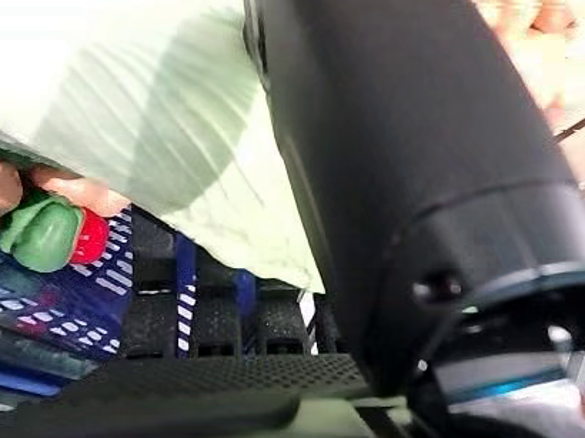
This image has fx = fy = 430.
whats closer to the camera the spot at pixel (153, 64) or the spot at pixel (340, 107)
Depth-wise, of the spot at pixel (153, 64) and the spot at pixel (340, 107), the nearer is the spot at pixel (340, 107).
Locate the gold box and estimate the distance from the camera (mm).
I can't spot any gold box.
